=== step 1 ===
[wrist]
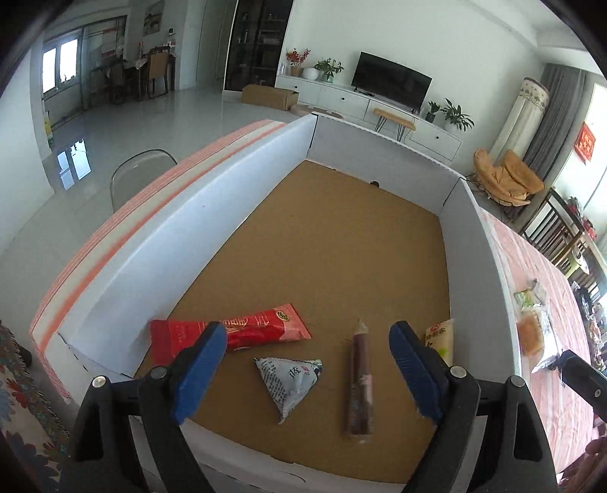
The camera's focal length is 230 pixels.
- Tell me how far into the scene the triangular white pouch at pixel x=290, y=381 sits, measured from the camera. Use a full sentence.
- The camera is separated from the triangular white pouch at pixel x=290, y=381 by 15.2 cm.
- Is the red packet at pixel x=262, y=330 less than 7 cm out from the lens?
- no
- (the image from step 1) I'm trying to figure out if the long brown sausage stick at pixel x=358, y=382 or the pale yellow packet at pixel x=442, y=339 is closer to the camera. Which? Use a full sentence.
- Between the long brown sausage stick at pixel x=358, y=382 and the pale yellow packet at pixel x=442, y=339, the one more in the foreground is the long brown sausage stick.
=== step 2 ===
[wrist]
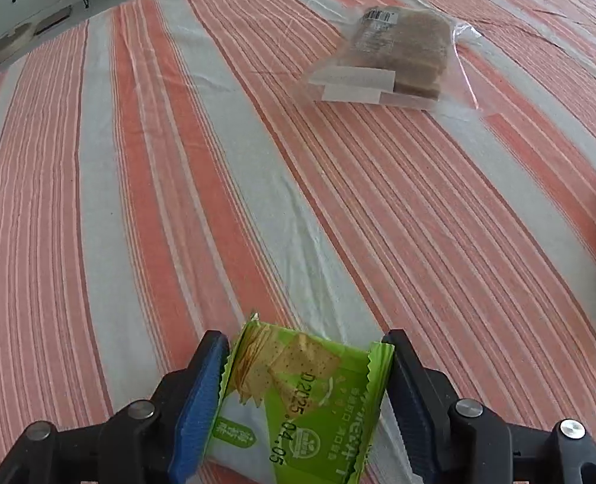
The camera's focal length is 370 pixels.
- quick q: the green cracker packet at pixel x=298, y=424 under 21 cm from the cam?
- yes
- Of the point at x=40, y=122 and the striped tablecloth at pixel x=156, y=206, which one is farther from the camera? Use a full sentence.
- Of the striped tablecloth at pixel x=156, y=206 and the point at x=40, y=122, the one farther from the camera is the point at x=40, y=122.
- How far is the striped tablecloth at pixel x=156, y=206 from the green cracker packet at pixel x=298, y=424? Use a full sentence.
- From the striped tablecloth at pixel x=156, y=206 to the green cracker packet at pixel x=298, y=424 it is 11.9 cm.
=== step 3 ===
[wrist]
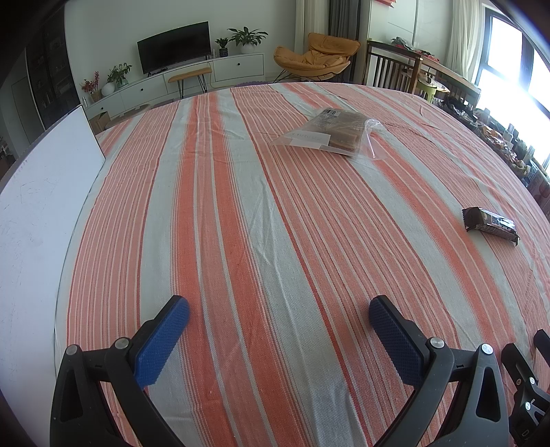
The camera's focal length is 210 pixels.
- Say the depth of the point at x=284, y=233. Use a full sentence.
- The distance from the camera to the point at x=284, y=233 is 14.1 cm.
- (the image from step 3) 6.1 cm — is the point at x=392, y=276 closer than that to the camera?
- no
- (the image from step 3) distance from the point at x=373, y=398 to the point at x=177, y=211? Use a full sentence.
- The straight-line distance between the point at x=373, y=398 and the point at x=177, y=211 is 18.2 cm.
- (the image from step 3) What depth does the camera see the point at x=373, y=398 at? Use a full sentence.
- The point at x=373, y=398 lies at roughly 7.8 cm from the camera.
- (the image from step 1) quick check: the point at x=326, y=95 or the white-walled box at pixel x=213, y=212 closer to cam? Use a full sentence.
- Of the point at x=326, y=95 and the white-walled box at pixel x=213, y=212, the lower depth value goes to the white-walled box at pixel x=213, y=212.
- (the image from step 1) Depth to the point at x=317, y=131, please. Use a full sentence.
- The point at x=317, y=131 sits 35.7 cm from the camera.
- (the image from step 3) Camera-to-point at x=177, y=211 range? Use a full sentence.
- The distance from the camera to the point at x=177, y=211 comes out to 15.4 cm.
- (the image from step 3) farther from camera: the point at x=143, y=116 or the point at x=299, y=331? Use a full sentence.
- Comparing how far the point at x=143, y=116 and the point at x=299, y=331 are from the camera, the farther is the point at x=143, y=116.
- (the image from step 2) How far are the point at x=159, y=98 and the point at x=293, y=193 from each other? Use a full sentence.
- A string stretched from the point at x=159, y=98 to the point at x=293, y=193 would measure 11.9 cm.
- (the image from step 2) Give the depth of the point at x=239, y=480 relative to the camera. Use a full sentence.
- The distance from the camera to the point at x=239, y=480 comes out to 10.6 cm.
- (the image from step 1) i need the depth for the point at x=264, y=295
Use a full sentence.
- Relative to the camera, the point at x=264, y=295 sits at a depth of 21.0 cm.
